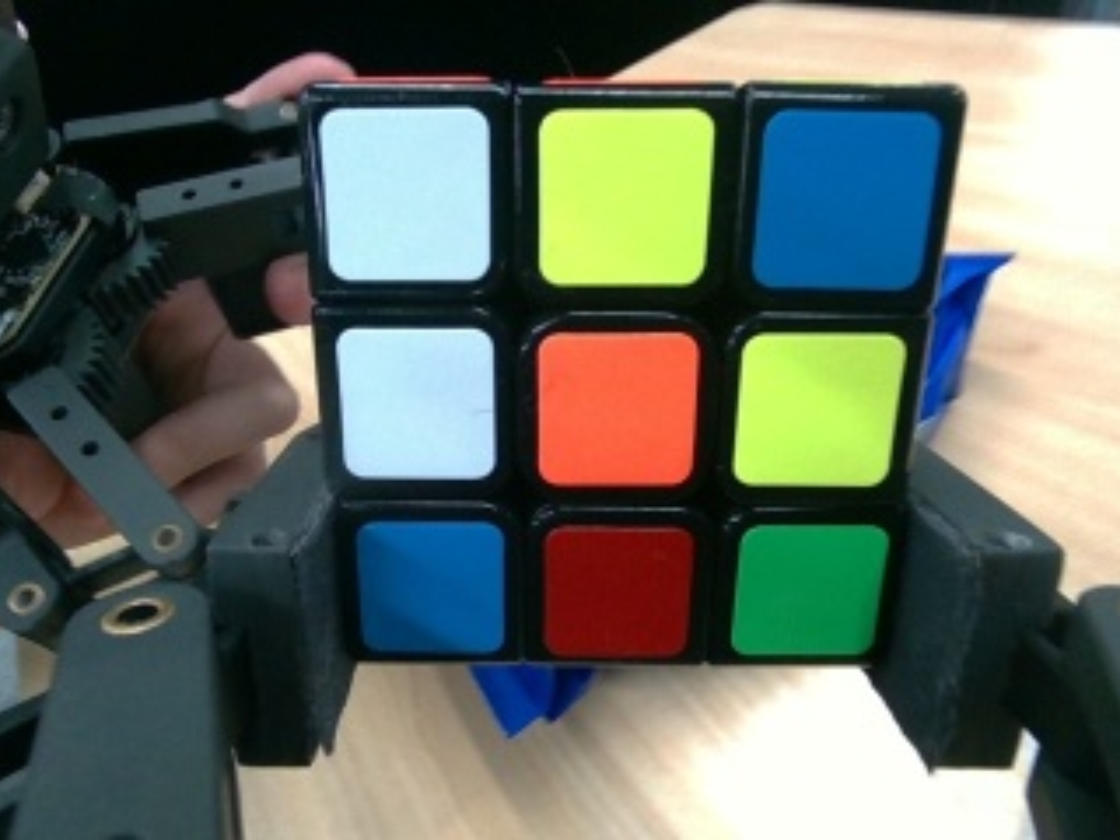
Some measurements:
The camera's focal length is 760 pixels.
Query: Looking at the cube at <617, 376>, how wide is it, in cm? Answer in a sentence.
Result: A grasp on the cube at <617, 376> requires a jaw opening of about 5.9 cm.
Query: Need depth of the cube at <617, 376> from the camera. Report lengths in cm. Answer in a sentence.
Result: The estimated depth of the cube at <617, 376> from the camera is 7.5 cm.
